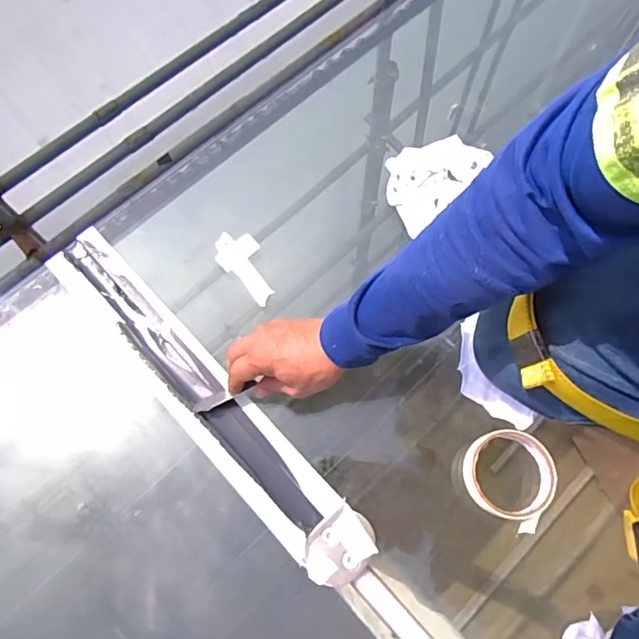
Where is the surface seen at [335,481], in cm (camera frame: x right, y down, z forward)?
(4.1, 40.7, 131.1)

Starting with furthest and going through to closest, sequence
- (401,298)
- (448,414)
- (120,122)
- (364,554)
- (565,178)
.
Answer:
1. (120,122)
2. (448,414)
3. (364,554)
4. (401,298)
5. (565,178)

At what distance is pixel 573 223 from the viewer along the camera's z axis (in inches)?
12.72

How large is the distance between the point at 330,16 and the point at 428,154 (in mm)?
1843

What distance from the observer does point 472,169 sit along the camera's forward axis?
2.171 ft

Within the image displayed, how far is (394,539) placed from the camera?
1.165 metres

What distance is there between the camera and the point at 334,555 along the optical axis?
1.684ft

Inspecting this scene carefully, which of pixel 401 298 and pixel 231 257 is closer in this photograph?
pixel 401 298

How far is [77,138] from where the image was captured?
1901 mm

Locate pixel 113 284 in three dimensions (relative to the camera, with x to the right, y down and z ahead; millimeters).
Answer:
(-246, -42, 625)

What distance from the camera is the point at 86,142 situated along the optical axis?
1896 millimetres

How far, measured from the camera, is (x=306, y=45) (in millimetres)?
2162

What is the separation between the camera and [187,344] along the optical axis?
1.965 ft

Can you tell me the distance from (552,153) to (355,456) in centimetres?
107.5

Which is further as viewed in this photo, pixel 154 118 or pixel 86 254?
pixel 154 118

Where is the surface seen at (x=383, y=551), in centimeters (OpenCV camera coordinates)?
(14.1, 51.2, 115.3)

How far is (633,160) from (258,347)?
1.101 ft

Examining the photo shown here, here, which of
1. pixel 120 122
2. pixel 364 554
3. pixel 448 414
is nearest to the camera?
pixel 364 554

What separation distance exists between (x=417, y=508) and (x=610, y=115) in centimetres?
106.6

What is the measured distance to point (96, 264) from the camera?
63.0 centimetres

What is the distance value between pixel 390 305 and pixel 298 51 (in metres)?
2.104

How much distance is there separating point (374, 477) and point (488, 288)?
0.965 meters

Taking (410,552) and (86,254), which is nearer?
(86,254)
